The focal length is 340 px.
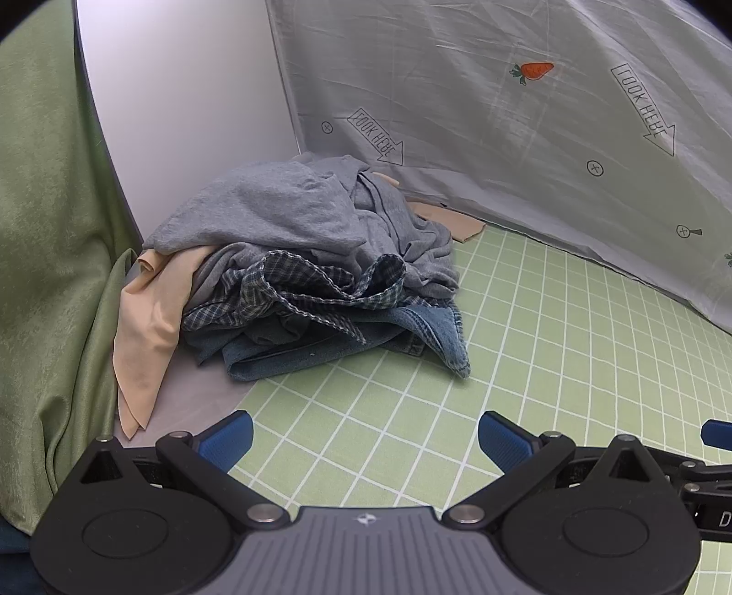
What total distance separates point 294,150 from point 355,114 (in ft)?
0.486

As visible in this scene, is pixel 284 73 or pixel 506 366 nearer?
pixel 506 366

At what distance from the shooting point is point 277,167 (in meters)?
0.337

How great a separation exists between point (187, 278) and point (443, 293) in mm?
272

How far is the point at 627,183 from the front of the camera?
0.370 metres

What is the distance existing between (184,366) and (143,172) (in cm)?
28.4

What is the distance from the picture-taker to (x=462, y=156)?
0.515 m

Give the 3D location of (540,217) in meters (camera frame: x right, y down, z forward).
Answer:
(0.300, -0.200, 0.506)

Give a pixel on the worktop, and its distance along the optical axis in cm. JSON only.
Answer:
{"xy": [526, 366], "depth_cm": 33.3}

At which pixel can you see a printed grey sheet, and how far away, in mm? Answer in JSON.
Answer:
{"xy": [503, 115], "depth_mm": 417}

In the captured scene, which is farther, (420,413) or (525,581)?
(420,413)

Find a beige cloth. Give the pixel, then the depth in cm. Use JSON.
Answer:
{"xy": [147, 330], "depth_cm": 28.9}

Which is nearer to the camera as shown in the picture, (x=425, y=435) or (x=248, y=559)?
(x=248, y=559)

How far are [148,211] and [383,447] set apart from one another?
43.8 cm

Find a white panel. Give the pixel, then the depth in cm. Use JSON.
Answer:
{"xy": [183, 92], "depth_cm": 36.6}

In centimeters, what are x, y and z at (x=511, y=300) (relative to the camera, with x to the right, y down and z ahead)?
(18.9, -4.4, 41.0)

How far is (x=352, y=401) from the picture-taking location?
12.27 inches

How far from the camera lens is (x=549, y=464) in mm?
74

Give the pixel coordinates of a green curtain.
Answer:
(51, 256)

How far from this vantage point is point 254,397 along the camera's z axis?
31.6 centimetres

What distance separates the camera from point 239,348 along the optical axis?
0.328 m

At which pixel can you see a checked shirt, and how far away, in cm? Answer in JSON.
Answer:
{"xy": [302, 284], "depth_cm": 28.4}

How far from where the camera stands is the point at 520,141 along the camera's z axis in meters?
0.434
